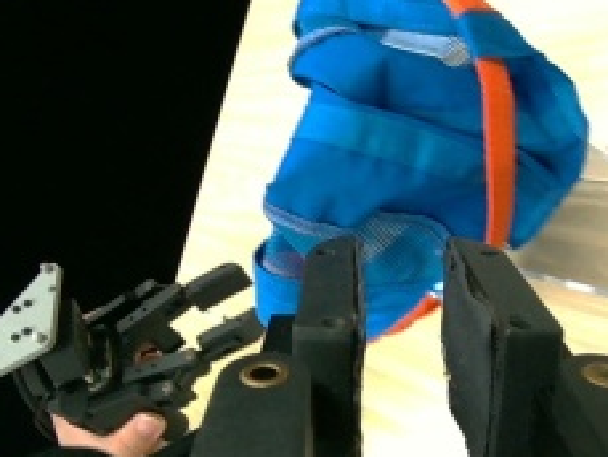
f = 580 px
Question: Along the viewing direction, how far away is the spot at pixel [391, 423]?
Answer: about 391 mm

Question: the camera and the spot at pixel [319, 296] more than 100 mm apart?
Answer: no

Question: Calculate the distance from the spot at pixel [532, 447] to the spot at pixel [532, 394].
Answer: about 8 mm

